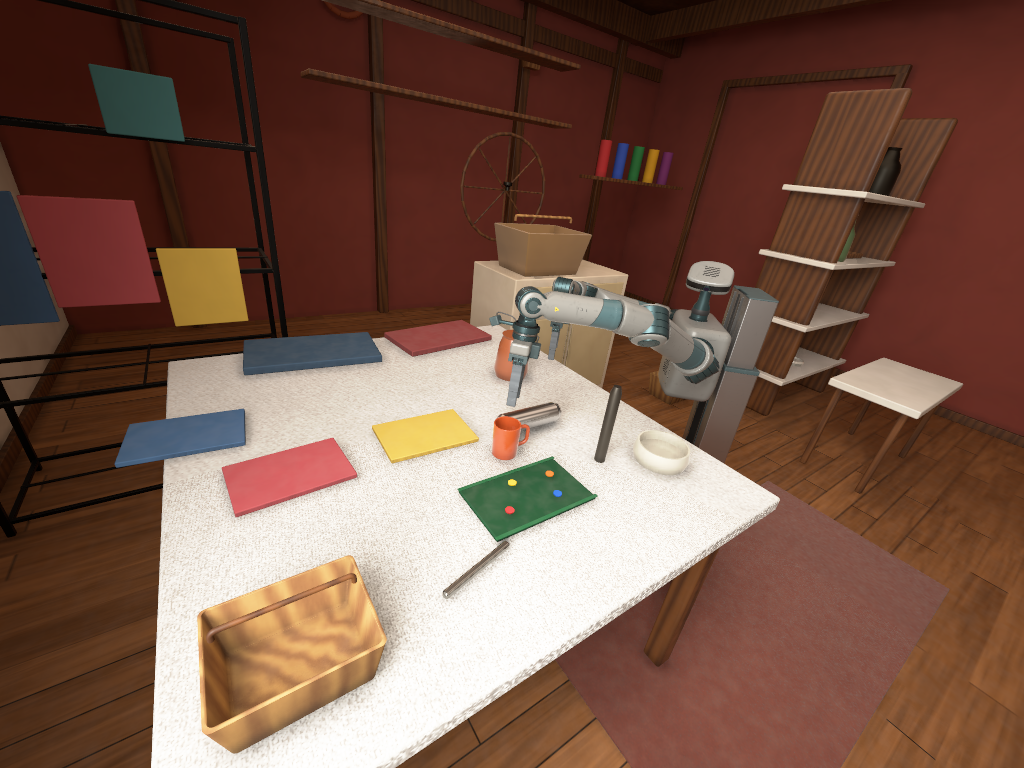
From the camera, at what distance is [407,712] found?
62.1 cm

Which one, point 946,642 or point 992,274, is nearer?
point 946,642

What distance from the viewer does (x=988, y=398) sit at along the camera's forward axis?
3.47 meters

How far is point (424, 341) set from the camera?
1819 mm

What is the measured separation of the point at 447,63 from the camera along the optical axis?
12.807 feet

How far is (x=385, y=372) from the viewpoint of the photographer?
1.58 metres

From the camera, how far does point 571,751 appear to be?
1.25 meters

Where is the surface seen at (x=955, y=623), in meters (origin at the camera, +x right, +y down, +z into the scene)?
(1.880, 1.015, 1.804)

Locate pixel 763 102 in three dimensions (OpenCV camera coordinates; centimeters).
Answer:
(262.0, -293.3, 443.5)

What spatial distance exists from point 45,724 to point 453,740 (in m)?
1.12

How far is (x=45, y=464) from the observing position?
6.683 ft

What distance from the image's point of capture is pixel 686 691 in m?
1.43

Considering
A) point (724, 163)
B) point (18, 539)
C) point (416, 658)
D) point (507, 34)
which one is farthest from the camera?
point (724, 163)

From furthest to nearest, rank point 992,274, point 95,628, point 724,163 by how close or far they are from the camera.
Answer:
point 724,163, point 992,274, point 95,628

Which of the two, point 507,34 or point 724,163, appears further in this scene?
point 724,163

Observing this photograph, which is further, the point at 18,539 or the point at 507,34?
the point at 507,34

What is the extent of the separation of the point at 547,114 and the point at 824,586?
485.0 centimetres

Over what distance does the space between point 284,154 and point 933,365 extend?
5823 mm

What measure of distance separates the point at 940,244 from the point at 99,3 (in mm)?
6341

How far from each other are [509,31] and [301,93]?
2.05 meters

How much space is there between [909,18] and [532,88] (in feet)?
10.44

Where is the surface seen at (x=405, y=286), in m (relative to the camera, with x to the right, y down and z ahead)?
(-1.151, -1.054, 4.600)

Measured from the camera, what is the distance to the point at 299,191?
145.22 inches
